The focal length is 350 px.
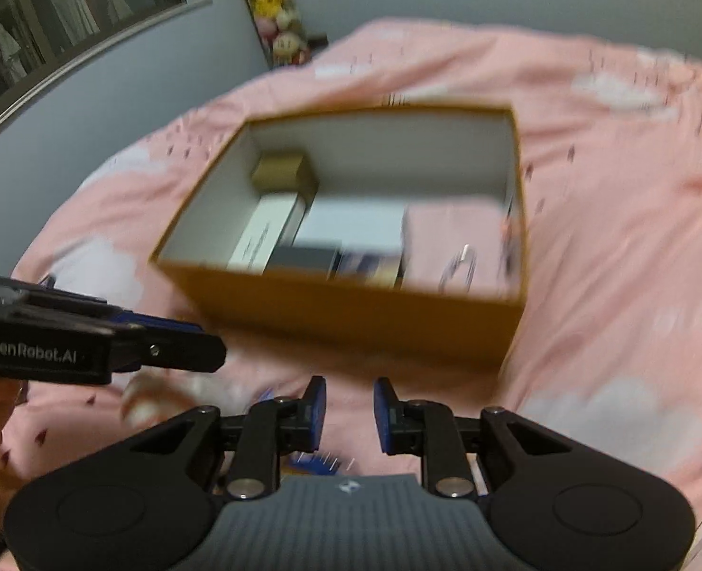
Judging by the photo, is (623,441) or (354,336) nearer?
(623,441)

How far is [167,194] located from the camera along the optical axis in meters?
0.427

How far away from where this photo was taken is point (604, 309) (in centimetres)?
19.1

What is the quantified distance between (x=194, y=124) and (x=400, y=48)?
1.785ft

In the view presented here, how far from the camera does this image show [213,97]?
1545 millimetres

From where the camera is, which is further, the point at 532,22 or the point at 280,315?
the point at 532,22

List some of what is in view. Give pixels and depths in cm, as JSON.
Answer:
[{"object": "tan small box", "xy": [281, 170], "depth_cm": 38.9}, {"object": "pink case", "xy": [452, 237], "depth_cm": 28.0}, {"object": "white box", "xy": [267, 228], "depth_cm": 38.0}, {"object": "open brown cardboard box", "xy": [348, 308], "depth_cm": 24.1}, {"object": "grey wall", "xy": [119, 90], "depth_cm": 107.4}, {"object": "dark box", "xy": [305, 259], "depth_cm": 33.6}]

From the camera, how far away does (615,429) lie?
137mm

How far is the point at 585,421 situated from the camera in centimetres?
15.6

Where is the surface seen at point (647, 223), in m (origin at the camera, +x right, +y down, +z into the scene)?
(0.238, -0.053, 0.209)

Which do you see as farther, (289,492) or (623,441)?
(623,441)

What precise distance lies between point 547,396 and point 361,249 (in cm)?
21.3

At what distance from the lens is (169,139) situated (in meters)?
0.575

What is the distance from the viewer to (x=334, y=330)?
28.1 cm

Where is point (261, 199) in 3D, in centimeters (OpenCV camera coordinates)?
(-11.0, -10.6, 41.9)

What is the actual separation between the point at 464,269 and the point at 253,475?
233mm

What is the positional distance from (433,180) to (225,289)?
0.257 meters

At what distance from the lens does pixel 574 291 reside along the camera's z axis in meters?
0.221
